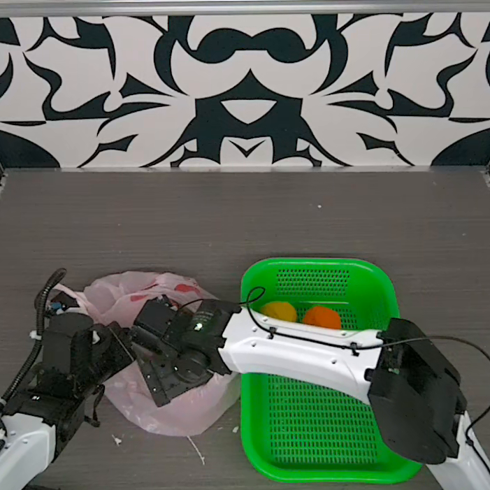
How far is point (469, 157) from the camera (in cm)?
127.4
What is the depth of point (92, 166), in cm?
127.3
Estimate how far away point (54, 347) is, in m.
0.661
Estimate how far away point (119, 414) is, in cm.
84.2
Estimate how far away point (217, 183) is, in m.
1.280
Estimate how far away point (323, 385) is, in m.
0.562
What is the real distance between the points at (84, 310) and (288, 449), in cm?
38.9
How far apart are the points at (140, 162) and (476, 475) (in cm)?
94.2
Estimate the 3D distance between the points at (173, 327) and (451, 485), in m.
0.370
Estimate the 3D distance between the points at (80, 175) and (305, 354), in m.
0.873
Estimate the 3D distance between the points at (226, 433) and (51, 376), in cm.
32.5
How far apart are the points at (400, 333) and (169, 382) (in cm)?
37.1
